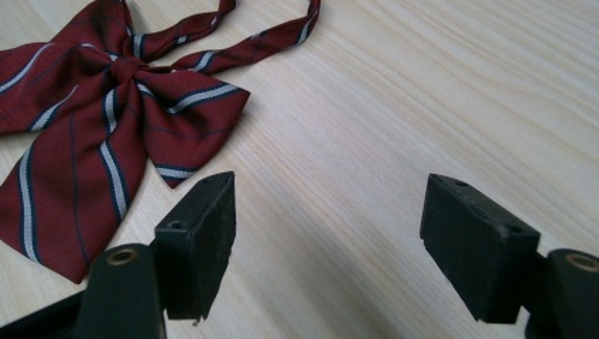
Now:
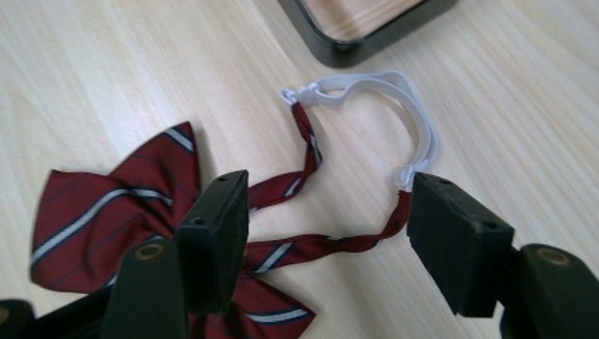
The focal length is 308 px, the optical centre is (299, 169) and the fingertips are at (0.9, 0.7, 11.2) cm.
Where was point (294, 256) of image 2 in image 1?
[225, 58]
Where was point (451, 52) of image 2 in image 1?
out of view
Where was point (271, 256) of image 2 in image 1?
[201, 59]
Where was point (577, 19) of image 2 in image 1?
out of view
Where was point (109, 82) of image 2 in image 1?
out of view
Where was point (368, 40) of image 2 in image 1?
out of view
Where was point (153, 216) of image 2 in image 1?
[87, 50]
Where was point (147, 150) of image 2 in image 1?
[82, 15]
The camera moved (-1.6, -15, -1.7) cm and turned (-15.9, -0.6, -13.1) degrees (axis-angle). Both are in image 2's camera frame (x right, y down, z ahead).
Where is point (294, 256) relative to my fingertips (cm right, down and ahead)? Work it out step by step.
In image 1: (225, 58)
Lens distortion: small
With the camera's turn undone = (225, 58) rotated by (15.9, 0.6, 13.1) degrees = (259, -68)
Disparity in y = -68 - 256 = -324 px
Pixels from centre = -68 - 169 = -237 px
Depth = (focal length * move down - pixels from centre * move ahead) / disparity = (308 * (-15) - (-237) * (-1.7)) / (-324) = (-4620 - 402.9) / (-324) = -5022.9 / (-324) = 15.5 cm
Right of the camera = (x - centre x) * depth / focal length = (294 - 299) * 15.5 / 308 = -0.3 cm
Down from the camera = (y - centre y) * depth / focal length = (256 - 169) * 15.5 / 308 = 4.4 cm
Offset = (right, down, depth) - fingertips = (-0.3, 4.4, 15.5) - (0.9, 0.7, 11.2) = (-1.2, 3.7, 4.3) cm
Would the fingertips close on that exact spot? no
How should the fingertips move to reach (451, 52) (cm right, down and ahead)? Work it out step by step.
In image 1: out of view, so can't triangulate
Depth: about 17.1 cm
Right of the camera = (x - centre x) * depth / focal length = (451 - 299) * 17.1 / 308 = 8.4 cm
Down from the camera = (y - centre y) * depth / focal length = (52 - 169) * 17.1 / 308 = -6.5 cm
Offset = (right, down, depth) - fingertips = (8.4, -6.5, 17.1) - (0.9, 0.7, 11.2) = (7.5, -7.2, 5.9) cm
Would the fingertips close on that exact spot? no
